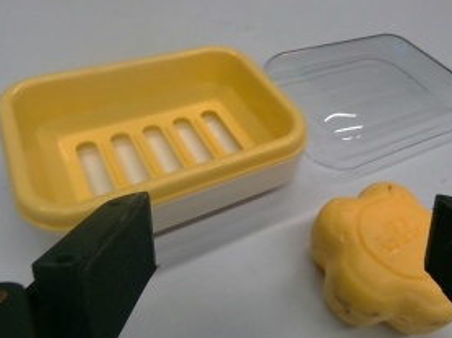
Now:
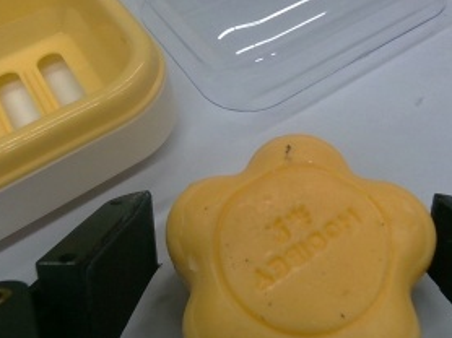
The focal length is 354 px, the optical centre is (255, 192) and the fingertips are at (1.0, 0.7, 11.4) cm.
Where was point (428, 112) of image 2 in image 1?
[449, 188]
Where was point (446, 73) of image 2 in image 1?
out of view
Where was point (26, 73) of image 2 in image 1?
[196, 120]
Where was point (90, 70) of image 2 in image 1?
[237, 125]
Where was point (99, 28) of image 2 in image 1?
[253, 102]
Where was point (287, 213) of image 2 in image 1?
[394, 219]
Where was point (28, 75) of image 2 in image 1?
[197, 121]
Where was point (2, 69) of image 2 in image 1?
[179, 114]
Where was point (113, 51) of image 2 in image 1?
[262, 117]
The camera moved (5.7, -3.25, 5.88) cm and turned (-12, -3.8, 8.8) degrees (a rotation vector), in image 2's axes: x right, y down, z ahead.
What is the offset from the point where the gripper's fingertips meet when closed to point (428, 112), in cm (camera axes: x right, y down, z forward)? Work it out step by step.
Same point in image 1: (449, 188)
Lens distortion: small
Corrected for the turn = (449, 188) rotated by (12, 3.8, -8.8) degrees = (479, 77)
Shift in x = 479 - 428 = 51 px
Pixels from centre = 479 - 255 = 224 px
Depth = (focal length * move right - pixels from centre * move ahead) / shift = (354 * 5.7 - 224 * 5.88) / 51 = (2017.8 - 1317.12) / 51 = 700.68 / 51 = 13.7 cm
Right of the camera = (x - centre x) * depth / focal length = (428 - 255) * 13.7 / 354 = 6.7 cm
Down from the camera = (y - centre y) * depth / focal length = (112 - 192) * 13.7 / 354 = -3.1 cm
Offset = (right, down, depth) - fingertips = (6.7, -3.1, 13.7) - (1.0, 0.7, 11.4) = (5.7, -3.8, 2.3) cm
Between the fingers? no
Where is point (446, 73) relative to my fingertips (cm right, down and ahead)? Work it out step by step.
Same point in image 1: out of view, so can't triangulate
Depth by eye: about 14.4 cm
Right of the camera = (x - centre x) * depth / focal length = (446 - 255) * 14.4 / 354 = 7.8 cm
Down from the camera = (y - centre y) * depth / focal length = (73 - 192) * 14.4 / 354 = -4.8 cm
Offset = (right, down, depth) - fingertips = (7.8, -4.8, 14.4) - (1.0, 0.7, 11.4) = (6.8, -5.5, 3.0) cm
Between the fingers? no
